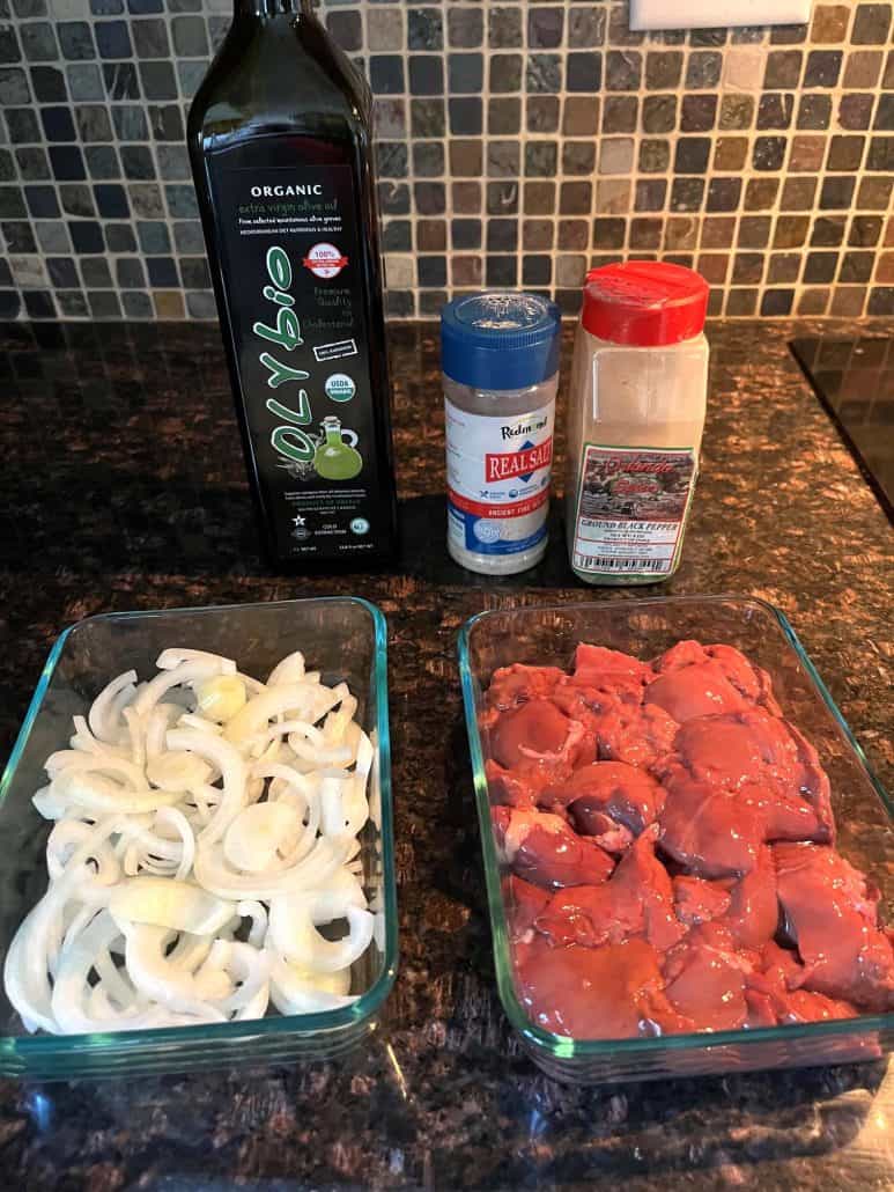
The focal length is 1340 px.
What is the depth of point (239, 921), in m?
0.556
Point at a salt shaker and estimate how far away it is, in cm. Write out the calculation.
Position in the image: (499, 427)
Opposite edges: (496, 572), (501, 291)
Size in the image = √((501 − 496)² + (572 − 291)²) = 281 px
Real size ≈ 14.2 cm
Depth = focal length × real size ÷ size in the image = 1340 × 14.2 ÷ 281 = 67.7 cm
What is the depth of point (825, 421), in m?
0.876
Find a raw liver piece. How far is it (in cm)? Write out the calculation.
Position in the image: (740, 792)
Opposite edges: (660, 822), (818, 762)
Size in the image = √((818 − 660)² + (822 − 762)²) = 169 px
Real size ≈ 7.2 cm
Depth = focal length × real size ÷ size in the image = 1340 × 7.2 ÷ 169 = 57.1 cm
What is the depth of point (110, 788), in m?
0.582
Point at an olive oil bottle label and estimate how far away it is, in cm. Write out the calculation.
Position in the image: (302, 353)
Opposite edges: (273, 149), (331, 557)
Size in the image = √((331 − 273)² + (557 − 149)²) = 412 px
Real size ≈ 20.2 cm
Depth = focal length × real size ÷ size in the image = 1340 × 20.2 ÷ 412 = 65.7 cm
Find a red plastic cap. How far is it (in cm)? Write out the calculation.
Position in the image: (645, 303)
Opposite edges: (584, 303), (707, 304)
Size in the image = √((707 − 584)² + (304 − 303)²) = 123 px
Real size ≈ 5.8 cm
Depth = focal length × real size ÷ size in the image = 1340 × 5.8 ÷ 123 = 63.2 cm
